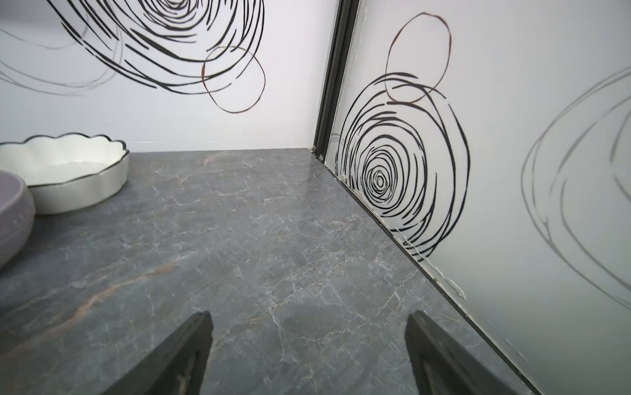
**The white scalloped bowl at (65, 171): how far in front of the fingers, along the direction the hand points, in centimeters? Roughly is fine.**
~23 centimeters

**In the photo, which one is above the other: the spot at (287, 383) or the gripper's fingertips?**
the gripper's fingertips

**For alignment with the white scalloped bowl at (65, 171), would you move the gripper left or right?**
left

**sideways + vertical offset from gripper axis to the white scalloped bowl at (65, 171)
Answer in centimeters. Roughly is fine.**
35 centimeters left / 2 centimeters down

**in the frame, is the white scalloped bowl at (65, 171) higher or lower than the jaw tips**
higher

